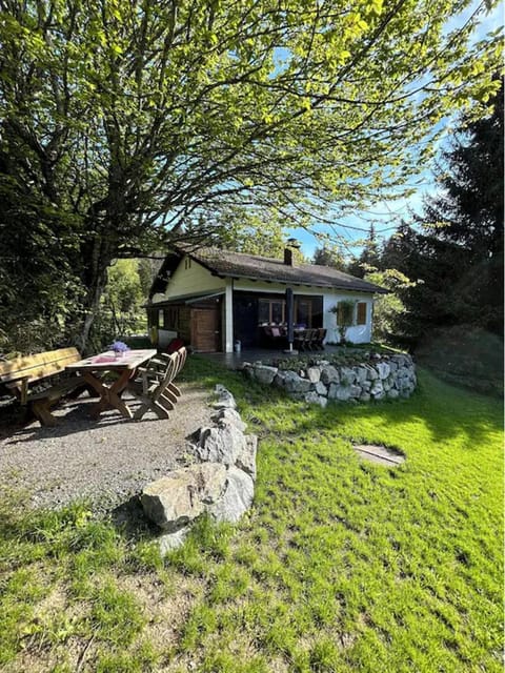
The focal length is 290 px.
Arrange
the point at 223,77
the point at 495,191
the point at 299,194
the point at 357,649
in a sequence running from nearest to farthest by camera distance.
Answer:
the point at 357,649
the point at 223,77
the point at 299,194
the point at 495,191

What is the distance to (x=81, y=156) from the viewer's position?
6035 mm

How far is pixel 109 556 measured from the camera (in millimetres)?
2119

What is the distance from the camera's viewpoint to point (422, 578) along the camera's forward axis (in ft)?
9.41

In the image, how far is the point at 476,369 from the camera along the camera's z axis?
13164mm

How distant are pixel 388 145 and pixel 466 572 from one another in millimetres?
5622

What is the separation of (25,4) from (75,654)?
22.6 feet

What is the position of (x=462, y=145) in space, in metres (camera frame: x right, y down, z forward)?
(9.84, -8.95, 13.48)

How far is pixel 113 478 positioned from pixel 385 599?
2.72 m

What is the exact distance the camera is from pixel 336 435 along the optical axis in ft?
18.5

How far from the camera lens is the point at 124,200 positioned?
18.9 ft

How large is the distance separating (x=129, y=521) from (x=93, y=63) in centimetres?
534

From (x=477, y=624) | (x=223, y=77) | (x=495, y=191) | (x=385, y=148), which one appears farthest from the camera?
(x=495, y=191)

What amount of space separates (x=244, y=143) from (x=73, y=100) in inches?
107

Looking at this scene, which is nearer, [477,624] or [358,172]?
[477,624]

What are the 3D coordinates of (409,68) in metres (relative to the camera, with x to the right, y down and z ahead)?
(1.88, -3.20, 3.44)

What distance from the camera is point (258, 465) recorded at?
414 centimetres

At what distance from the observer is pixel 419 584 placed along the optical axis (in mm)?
2787

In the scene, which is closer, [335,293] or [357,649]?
[357,649]

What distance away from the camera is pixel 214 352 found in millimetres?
10500

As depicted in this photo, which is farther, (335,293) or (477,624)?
(335,293)

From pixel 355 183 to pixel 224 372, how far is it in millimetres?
5011

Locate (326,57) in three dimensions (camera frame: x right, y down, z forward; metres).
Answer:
(0.83, -3.11, 3.21)
